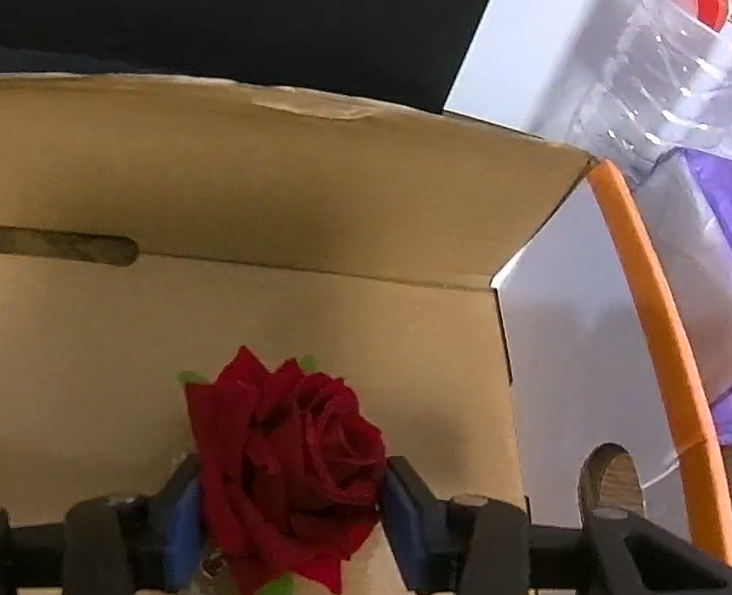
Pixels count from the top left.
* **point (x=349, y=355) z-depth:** 20.0 centimetres
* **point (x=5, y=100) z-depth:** 14.6 centimetres
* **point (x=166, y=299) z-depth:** 19.4 centimetres
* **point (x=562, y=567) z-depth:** 9.1 centimetres
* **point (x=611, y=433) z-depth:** 15.6 centimetres
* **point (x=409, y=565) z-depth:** 10.3 centimetres
